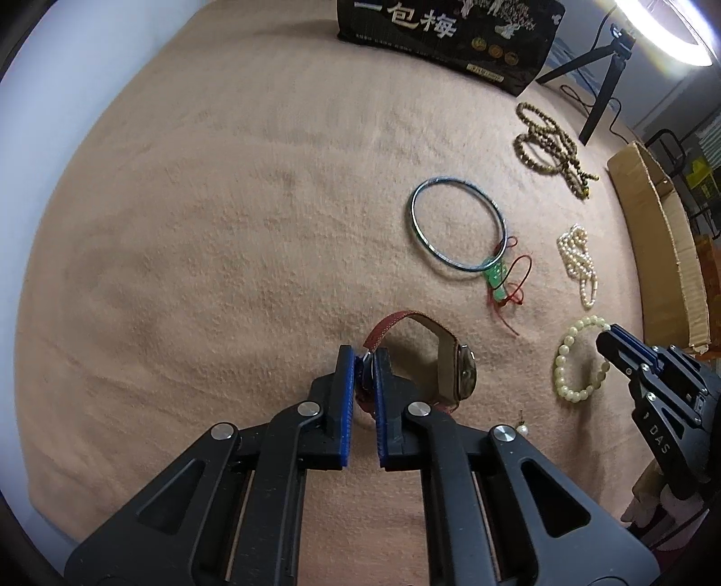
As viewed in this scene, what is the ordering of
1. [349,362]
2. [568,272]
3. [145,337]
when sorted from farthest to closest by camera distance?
[568,272]
[145,337]
[349,362]

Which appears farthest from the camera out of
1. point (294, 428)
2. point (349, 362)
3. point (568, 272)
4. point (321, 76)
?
point (321, 76)

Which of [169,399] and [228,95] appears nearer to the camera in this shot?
[169,399]

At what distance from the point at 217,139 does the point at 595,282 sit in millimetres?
325

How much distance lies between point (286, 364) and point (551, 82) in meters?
0.55

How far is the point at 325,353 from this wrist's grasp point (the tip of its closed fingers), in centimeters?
2.0

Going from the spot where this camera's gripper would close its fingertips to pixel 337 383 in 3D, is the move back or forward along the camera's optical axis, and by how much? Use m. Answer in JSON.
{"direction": "back", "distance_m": 0.044}

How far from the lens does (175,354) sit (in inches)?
4.94

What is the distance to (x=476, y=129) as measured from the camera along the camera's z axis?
0.20m

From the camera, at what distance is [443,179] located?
178 millimetres

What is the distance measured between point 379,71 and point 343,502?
0.34 meters

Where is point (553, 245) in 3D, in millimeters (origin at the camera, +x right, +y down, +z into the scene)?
(150, -31, 179)

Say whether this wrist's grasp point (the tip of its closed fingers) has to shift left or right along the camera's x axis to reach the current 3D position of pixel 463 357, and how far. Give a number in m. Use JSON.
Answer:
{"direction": "right", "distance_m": 0.049}

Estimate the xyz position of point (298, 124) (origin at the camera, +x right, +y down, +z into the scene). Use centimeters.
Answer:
(-4.6, -11.8, 17.6)

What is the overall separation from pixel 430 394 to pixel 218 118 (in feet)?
0.80

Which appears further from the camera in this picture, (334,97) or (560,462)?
(334,97)

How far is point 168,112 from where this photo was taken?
0.543 ft

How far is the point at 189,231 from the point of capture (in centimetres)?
14.3

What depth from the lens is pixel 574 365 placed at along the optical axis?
0.15 metres

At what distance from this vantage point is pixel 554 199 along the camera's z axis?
19.5 cm

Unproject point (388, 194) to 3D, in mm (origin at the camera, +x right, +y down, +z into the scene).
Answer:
(17, -57, 169)

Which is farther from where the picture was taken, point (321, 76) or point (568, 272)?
point (321, 76)

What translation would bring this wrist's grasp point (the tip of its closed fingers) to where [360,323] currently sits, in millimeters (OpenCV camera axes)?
(0, -14, 15)

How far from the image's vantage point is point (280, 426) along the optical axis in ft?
0.21

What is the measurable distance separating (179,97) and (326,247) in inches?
8.55

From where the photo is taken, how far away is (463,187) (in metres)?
0.18

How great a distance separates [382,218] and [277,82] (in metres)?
0.17
